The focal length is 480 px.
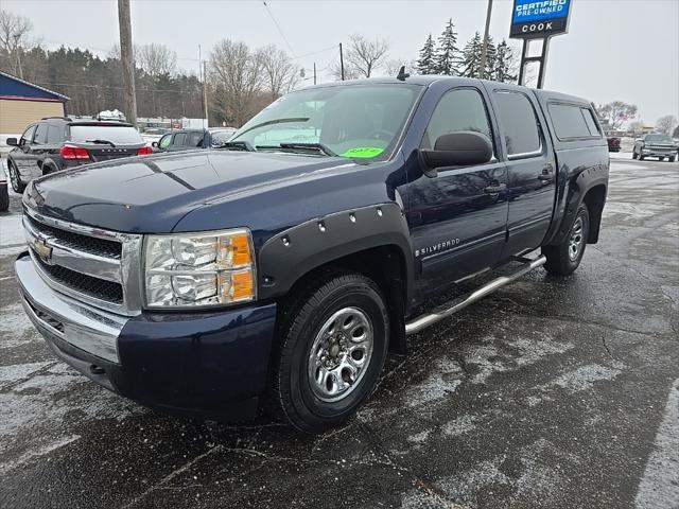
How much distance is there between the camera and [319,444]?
8.14ft

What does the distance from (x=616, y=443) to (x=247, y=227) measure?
2227mm

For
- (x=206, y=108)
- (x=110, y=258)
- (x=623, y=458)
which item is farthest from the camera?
(x=206, y=108)

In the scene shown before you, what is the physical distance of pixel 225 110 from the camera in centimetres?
5344

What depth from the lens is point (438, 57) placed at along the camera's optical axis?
52594 mm

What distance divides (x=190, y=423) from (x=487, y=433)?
1620 millimetres

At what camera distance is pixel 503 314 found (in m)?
4.41

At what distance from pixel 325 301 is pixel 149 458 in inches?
45.2

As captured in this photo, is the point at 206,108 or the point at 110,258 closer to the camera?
the point at 110,258

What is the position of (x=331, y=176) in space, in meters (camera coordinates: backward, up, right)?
(-2.40, 0.39, -0.04)

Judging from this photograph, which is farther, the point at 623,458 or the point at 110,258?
the point at 623,458

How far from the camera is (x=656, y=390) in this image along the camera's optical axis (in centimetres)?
311

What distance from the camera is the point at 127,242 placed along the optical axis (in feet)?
6.33

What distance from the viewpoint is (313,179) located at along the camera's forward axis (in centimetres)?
233

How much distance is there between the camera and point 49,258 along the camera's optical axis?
91.5 inches

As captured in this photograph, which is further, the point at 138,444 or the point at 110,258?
the point at 138,444

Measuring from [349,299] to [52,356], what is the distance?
7.52ft

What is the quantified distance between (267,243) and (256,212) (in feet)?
0.46

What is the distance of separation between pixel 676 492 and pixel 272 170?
2440mm

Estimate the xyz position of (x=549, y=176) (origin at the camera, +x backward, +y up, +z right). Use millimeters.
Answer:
(-4266, 693, 1862)

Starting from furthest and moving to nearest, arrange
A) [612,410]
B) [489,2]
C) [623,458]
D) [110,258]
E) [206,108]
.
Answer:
[206,108], [489,2], [612,410], [623,458], [110,258]

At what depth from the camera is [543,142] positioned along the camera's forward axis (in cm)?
430

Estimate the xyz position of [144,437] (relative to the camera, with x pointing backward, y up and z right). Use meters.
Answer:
(-2.49, -0.95, -1.01)
